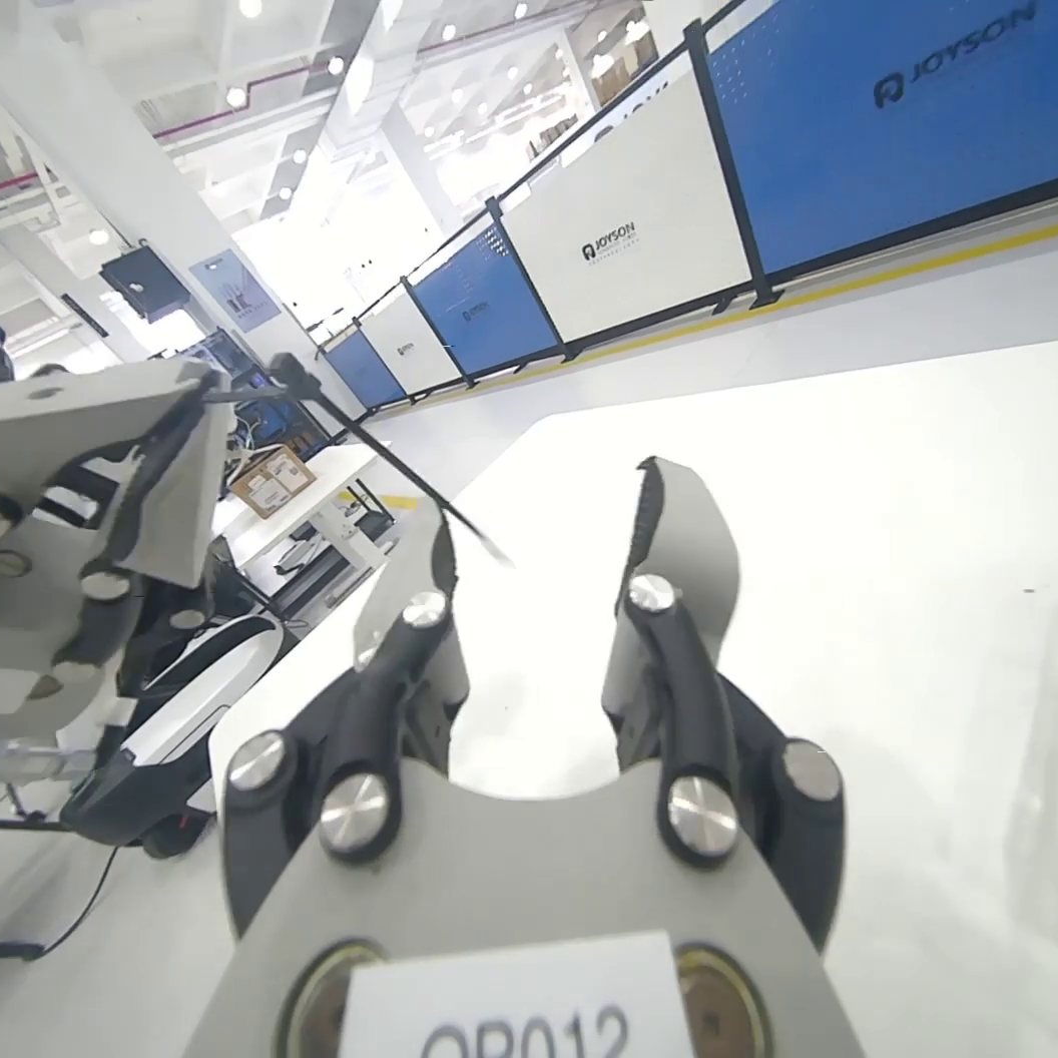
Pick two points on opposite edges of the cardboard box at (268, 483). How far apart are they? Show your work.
True size ~ 24.4 cm
Edge pixels: (247, 505), (296, 456)
Apparent size = sqrt((296 - 247)**2 + (505 - 456)**2) = 69 px
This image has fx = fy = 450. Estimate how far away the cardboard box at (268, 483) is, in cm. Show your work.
Distance = focal length * true size / apparent size = 450 * 24.4 / 69 = 159.1 cm
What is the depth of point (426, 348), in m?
3.909
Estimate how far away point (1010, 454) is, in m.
0.260
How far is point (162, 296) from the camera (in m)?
4.706
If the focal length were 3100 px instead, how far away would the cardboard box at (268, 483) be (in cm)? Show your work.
Distance = focal length * true size / apparent size = 3100 * 24.4 / 69 = 1096.2 cm
